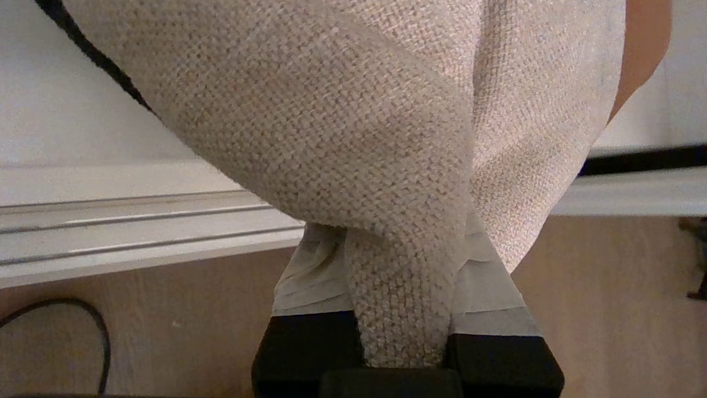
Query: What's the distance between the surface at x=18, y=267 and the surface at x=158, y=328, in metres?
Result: about 0.214 m
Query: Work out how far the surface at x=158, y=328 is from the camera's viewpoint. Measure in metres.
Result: about 0.649 m
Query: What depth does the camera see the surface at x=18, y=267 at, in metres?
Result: about 0.514 m
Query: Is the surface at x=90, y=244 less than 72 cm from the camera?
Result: yes
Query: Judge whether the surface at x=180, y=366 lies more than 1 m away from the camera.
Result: no
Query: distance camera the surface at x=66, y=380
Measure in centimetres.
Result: about 57.7 cm
